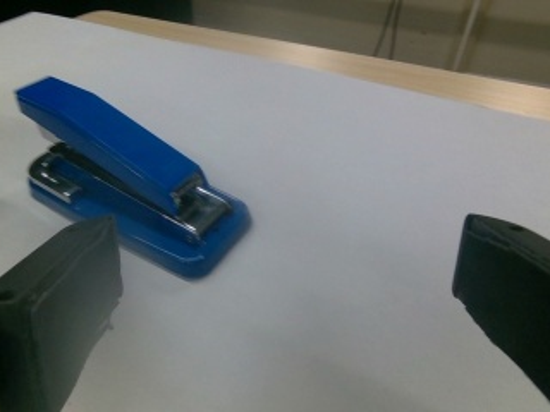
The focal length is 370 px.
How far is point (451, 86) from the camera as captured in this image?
34.6cm

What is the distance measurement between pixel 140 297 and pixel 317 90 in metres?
0.213

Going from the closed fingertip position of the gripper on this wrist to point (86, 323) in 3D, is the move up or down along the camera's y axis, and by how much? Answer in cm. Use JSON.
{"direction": "down", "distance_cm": 1.7}

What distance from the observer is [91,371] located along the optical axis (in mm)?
138

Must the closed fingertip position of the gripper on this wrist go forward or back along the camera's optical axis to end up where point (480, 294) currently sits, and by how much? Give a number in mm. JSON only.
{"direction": "back", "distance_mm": 28}

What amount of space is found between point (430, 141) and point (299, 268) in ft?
0.437

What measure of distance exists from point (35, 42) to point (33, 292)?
45.5cm

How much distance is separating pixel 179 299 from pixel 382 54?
1.374m

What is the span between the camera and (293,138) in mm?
251

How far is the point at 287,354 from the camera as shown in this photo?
14.4cm

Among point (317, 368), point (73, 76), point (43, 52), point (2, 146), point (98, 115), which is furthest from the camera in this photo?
point (43, 52)

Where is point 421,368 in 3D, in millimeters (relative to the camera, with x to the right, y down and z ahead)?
(54, 60, 140)

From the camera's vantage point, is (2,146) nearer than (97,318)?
No

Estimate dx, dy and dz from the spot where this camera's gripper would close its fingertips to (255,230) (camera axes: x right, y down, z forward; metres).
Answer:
(-0.013, 0.006, 0.078)

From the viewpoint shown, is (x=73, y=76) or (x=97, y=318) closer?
(x=97, y=318)

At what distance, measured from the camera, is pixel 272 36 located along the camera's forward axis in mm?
1465

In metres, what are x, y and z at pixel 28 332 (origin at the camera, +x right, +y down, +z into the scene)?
(-0.038, 0.019, 0.055)

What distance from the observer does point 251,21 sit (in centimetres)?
146.1

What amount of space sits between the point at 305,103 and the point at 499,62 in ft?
4.063

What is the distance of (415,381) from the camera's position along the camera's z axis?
136 millimetres

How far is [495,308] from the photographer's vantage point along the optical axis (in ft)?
0.268

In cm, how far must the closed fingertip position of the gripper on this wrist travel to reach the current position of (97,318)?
5.7

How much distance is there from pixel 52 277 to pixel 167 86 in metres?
0.278

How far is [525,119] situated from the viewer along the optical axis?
0.263 meters

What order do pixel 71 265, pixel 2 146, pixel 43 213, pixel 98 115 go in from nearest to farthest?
pixel 71 265
pixel 98 115
pixel 43 213
pixel 2 146

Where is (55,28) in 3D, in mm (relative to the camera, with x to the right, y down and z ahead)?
(-261, -212, 427)

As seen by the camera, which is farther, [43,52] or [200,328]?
[43,52]
